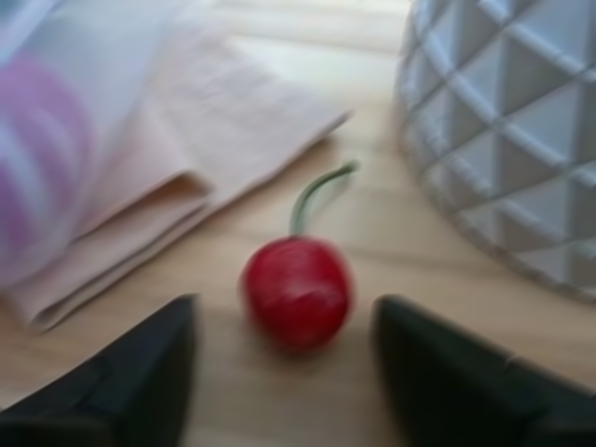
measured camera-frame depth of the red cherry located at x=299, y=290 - 0.10 metres
